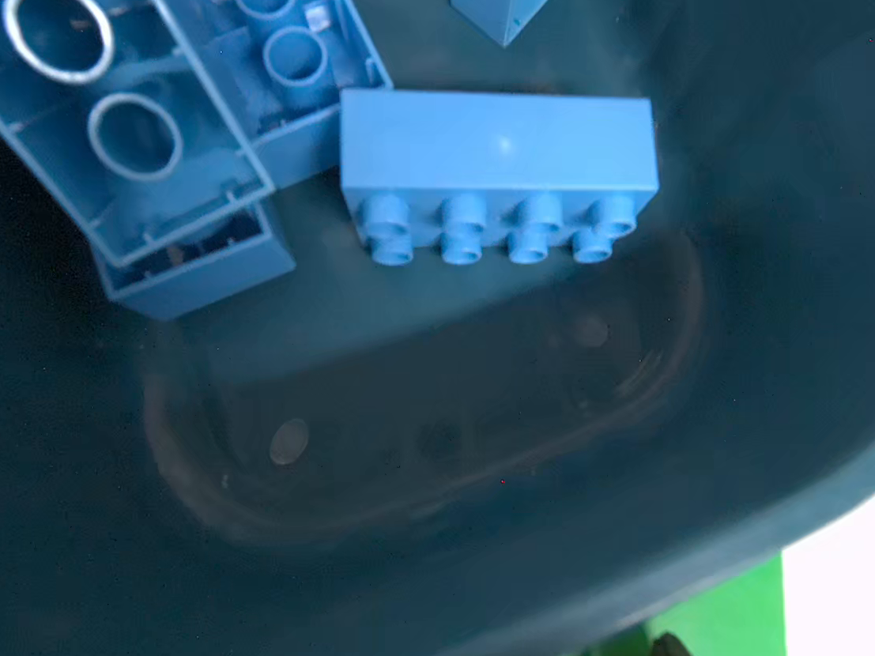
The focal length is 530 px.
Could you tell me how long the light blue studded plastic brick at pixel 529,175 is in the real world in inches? 2.5
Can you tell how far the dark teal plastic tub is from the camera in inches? 4.7
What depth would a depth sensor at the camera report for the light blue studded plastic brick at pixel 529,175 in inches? 4.1
